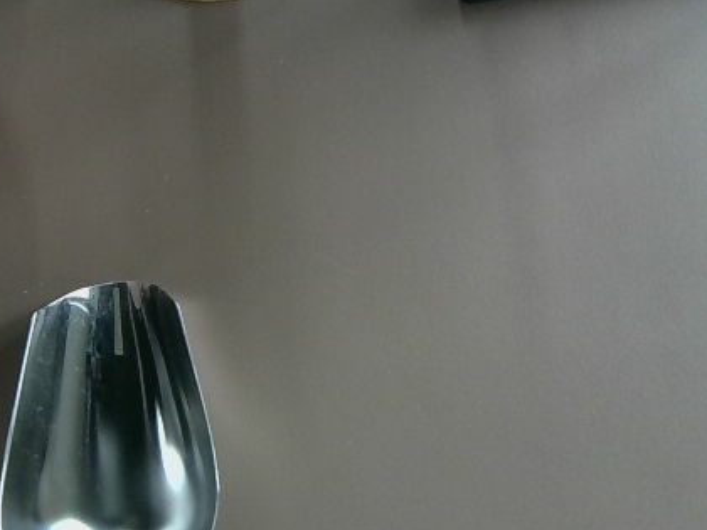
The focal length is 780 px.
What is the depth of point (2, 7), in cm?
40.6
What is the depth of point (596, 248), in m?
0.400
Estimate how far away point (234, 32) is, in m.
0.408
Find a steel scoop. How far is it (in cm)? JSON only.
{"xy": [105, 480], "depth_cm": 35.6}
